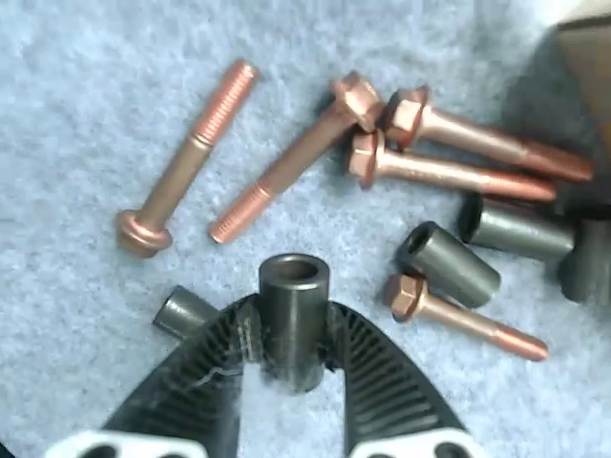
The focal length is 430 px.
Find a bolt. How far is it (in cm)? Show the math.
Position in the image: (143, 234)
Endpoints: (128, 250), (254, 83)
Size in the image = sqrt((254 - 128)^2 + (250 - 83)^2) = 209 px
Physical size ≈ 7.0 cm
Distance from the camera = focal length * physical size / size in the image = 430 * 7.0 / 209 = 14.4 cm
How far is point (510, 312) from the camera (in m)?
0.176
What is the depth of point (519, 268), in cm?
16.8
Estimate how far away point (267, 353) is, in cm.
11.3
